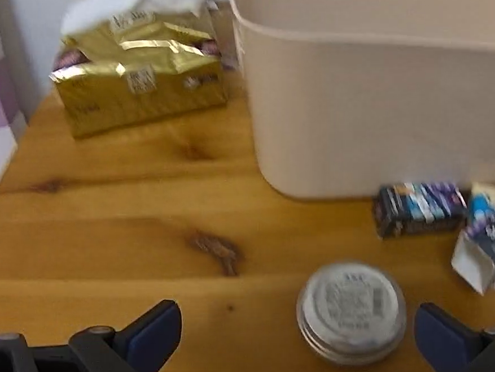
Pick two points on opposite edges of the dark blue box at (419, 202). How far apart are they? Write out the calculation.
Real span: about 3.0 cm
Opposite edges: (417, 184), (423, 233)
Apparent span = sqrt((423 - 417)^2 + (233 - 184)^2) = 49 px
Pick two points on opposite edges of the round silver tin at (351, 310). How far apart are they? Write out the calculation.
Real span: about 5.2 cm
Opposite edges: (351, 262), (351, 366)
Apparent span = 366 - 262 = 104 px
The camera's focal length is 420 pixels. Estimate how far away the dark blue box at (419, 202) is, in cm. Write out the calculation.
Distance = focal length * real span / apparent span = 420 * 3.0 / 49 = 25.7 cm
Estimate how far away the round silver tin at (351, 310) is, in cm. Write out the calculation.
Distance = focal length * real span / apparent span = 420 * 5.2 / 104 = 21.0 cm
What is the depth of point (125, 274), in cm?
23.0
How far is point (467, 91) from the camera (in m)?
0.193
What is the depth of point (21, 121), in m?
0.504
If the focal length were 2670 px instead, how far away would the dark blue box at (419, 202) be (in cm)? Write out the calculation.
Distance = focal length * real span / apparent span = 2670 * 3.0 / 49 = 163.5 cm
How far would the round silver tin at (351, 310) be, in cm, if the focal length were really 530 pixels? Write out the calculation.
Distance = focal length * real span / apparent span = 530 * 5.2 / 104 = 26.5 cm
